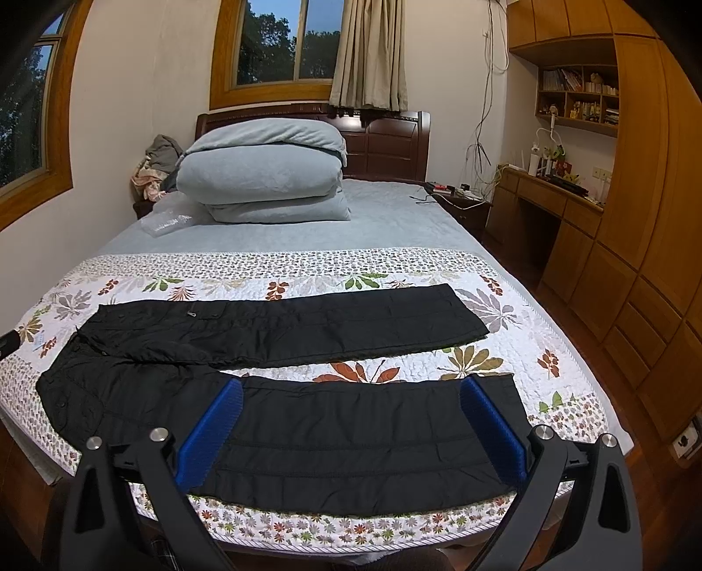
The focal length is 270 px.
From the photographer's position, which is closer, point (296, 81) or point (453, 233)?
point (453, 233)

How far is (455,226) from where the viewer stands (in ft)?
3.793

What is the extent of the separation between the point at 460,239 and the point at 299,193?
0.677 meters

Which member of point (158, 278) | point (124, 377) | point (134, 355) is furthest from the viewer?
point (158, 278)

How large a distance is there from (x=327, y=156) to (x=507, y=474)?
3.792ft

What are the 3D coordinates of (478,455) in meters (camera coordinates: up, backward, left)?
(-0.218, -0.299, -0.179)

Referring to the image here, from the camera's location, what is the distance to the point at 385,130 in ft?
5.733

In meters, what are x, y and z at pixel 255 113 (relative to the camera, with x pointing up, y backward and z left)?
(1.444, -1.635, 0.736)

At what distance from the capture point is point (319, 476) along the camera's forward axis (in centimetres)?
28.3

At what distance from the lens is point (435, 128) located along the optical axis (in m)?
1.792

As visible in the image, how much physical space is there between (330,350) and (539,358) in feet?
1.427

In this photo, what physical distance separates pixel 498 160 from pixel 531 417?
7.742ft

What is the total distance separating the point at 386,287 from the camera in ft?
2.227

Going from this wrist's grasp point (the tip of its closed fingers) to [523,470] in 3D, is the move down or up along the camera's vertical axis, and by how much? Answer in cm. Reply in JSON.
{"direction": "down", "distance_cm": 1.7}

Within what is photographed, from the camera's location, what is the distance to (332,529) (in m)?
0.240

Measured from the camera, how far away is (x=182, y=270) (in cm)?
74.7

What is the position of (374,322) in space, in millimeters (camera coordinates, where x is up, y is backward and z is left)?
(-47, -554, -50)

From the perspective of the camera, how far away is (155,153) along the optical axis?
1.566 m

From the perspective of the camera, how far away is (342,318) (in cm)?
56.1

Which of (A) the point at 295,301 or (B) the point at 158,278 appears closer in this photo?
(A) the point at 295,301

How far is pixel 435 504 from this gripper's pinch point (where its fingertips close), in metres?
0.272

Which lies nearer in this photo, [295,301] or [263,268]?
[295,301]

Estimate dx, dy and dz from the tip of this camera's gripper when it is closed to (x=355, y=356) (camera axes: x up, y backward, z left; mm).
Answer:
(-65, -344, -9)

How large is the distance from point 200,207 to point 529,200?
7.213 ft

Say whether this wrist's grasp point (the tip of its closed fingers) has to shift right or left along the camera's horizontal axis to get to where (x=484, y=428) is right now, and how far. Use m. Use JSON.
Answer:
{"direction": "right", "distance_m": 0.052}

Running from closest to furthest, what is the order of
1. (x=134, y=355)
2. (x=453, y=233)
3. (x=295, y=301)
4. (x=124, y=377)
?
(x=124, y=377)
(x=134, y=355)
(x=295, y=301)
(x=453, y=233)

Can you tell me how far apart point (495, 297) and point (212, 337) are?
687mm
